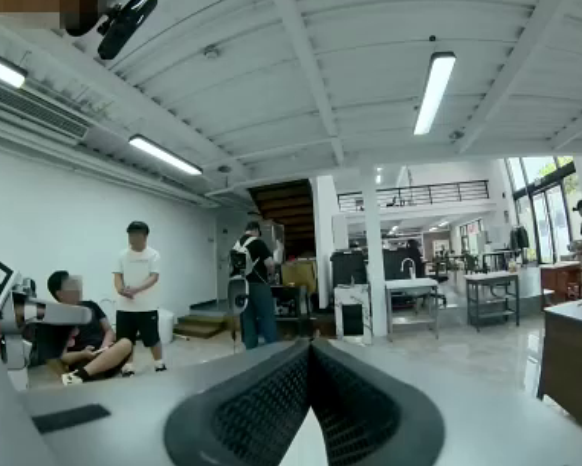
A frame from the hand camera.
[request] What is the distance between point (281, 112) and point (162, 112), measured point to point, in m?
[reply] 1.31
[request] What is the distance between point (355, 109) and point (364, 278), measured point to point, in m?
[reply] 2.48
[request] What is the distance between point (135, 46) and point (355, 266), measured point to point, in m?
[reply] 3.74
[request] Answer this for the image: point (364, 278) closer to the camera than point (291, 184)? Yes or no?
[reply] yes
[request] Along the optical axis, what's the offset from point (135, 46) to point (162, 112), in m?
[reply] 0.81
